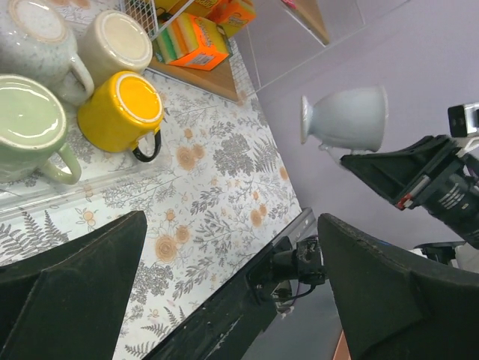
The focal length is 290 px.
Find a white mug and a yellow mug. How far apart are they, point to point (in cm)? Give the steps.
White mug: pixel (348, 119), depth ≈ 35.0 cm
Yellow mug: pixel (123, 110), depth ≈ 35.7 cm
Gap in the image plane ≈ 27.2 cm
Depth gap = 35.7 - 35.0 = 0.7 cm
Distance = √(gap in the image plane² + depth gap²) = √(27.2² + 0.7²) = 27.2 cm
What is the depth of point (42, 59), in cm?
30.4
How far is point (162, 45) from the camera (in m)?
0.54
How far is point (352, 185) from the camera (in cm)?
79.7
